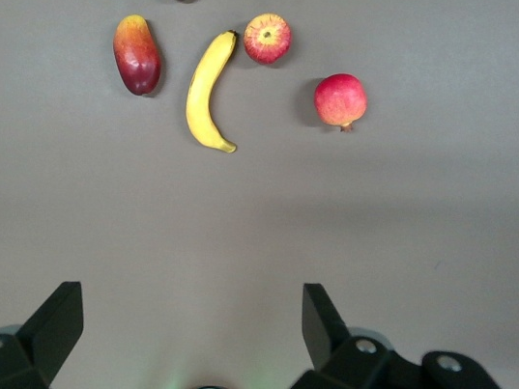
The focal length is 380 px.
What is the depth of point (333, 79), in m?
0.548
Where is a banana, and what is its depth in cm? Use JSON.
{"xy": [219, 50], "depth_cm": 57.2}
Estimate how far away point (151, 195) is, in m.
0.656
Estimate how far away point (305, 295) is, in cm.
14.7
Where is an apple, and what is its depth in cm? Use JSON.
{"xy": [267, 39], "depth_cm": 54.0}
